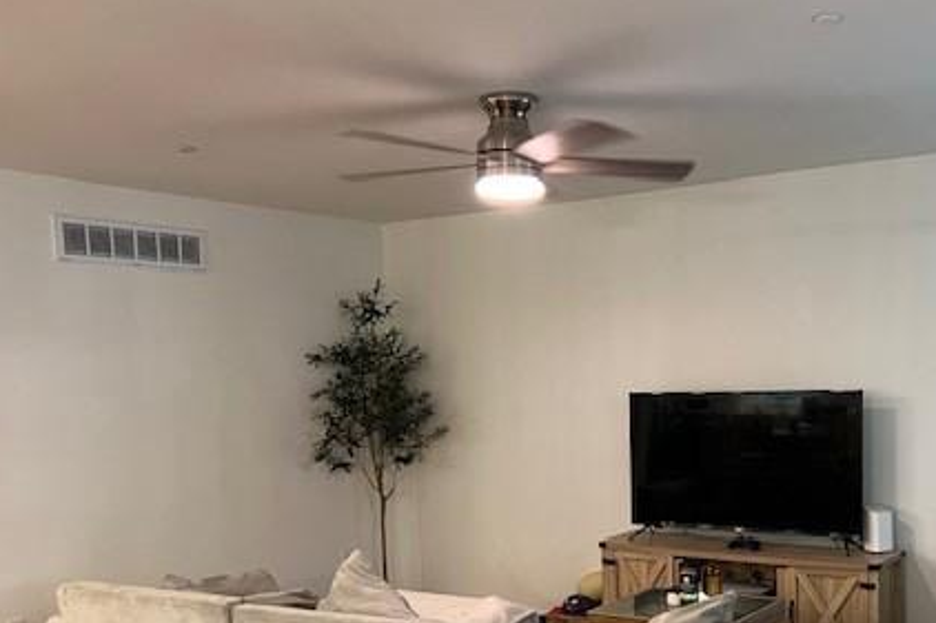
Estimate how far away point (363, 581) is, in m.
3.227
